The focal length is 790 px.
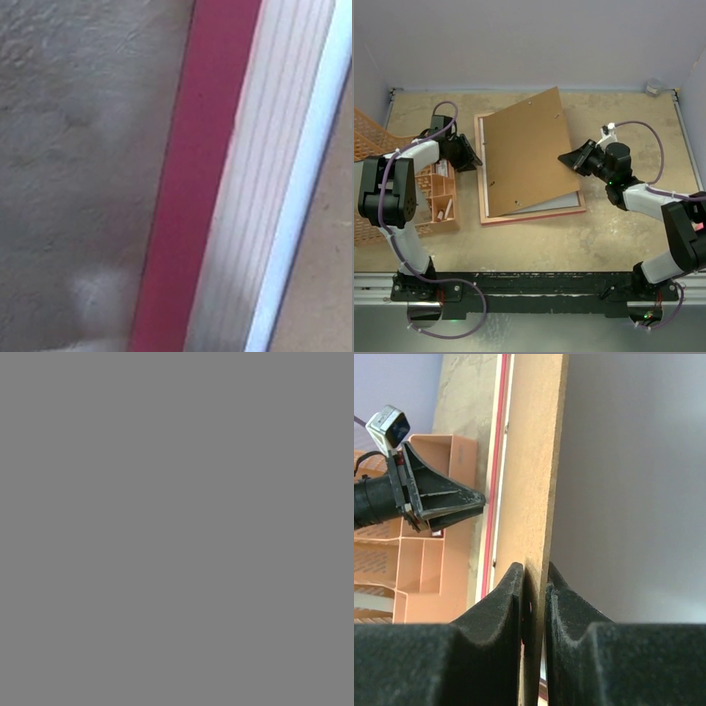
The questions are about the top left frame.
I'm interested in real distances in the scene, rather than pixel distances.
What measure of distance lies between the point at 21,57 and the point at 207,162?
1.43 inches

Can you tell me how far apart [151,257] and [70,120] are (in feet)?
0.10

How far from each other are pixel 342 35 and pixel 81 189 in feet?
0.18

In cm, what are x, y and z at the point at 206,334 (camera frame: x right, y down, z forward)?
(0.6, 3.1, 15.4)

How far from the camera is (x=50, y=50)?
12.9 cm

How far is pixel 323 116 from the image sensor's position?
15.2 centimetres

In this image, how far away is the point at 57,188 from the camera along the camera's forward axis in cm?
13.9

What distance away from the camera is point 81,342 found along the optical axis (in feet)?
0.51

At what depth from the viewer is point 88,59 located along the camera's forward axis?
0.435 feet

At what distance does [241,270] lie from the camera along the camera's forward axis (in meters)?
0.15

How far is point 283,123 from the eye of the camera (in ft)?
0.47

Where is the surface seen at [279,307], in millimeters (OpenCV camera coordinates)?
(22, 28, 167)

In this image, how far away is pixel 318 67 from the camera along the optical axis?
142mm

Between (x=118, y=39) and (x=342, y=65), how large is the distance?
4.4 centimetres

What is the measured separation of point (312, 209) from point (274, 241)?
1.4 cm

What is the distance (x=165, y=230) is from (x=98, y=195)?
0.045ft

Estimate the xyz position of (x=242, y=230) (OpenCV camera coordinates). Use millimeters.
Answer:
(13, 10, 148)

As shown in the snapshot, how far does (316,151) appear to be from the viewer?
155 mm
